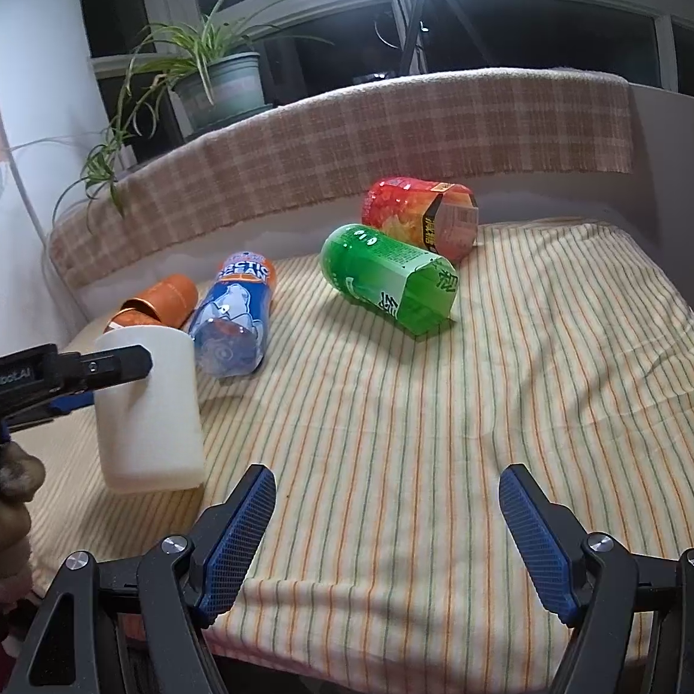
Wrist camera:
Along the camera's axes, how far is it from the blue bottle @ (230,323) to the white cup @ (147,421) in each of left/right, up/down and forward/back? Round it.
Left by 2 cm / down by 6 cm / back by 8 cm.
To end up at the green bottle @ (402,280), should the white cup be nudged left or right?
Right.
is the white cup farther from the camera than the plaid cloth @ (499,121) or closer? one word please
Closer.
Should the blue bottle @ (230,323) go down or up in the frame in order to reach the plaid cloth @ (499,121)?
Up.
Hey, can you tell me if the green bottle @ (402,280) is narrower than 9.7 cm? Reply YES or NO.
YES.
Reply with right or left: which side of the plaid cloth @ (499,121) is the blue bottle @ (230,323) on in the image?
Left.
Image-space vertical direction needed to move the green bottle @ (402,280) onto the white cup: up or down?
Down.
